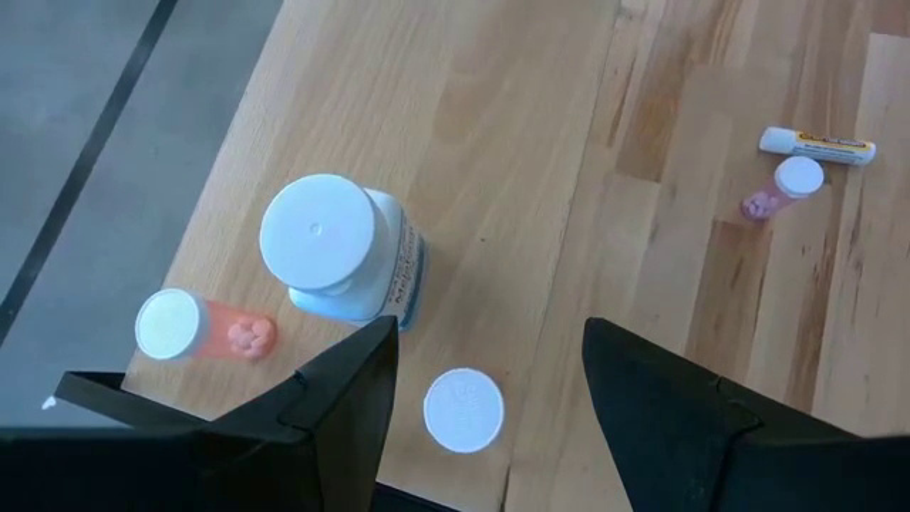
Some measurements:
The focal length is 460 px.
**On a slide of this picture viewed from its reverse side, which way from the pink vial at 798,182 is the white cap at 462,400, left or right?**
right

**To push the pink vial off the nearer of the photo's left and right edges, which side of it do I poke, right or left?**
left

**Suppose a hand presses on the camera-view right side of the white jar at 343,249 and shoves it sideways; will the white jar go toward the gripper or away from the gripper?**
away from the gripper

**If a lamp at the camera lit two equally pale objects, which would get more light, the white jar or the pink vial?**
the white jar

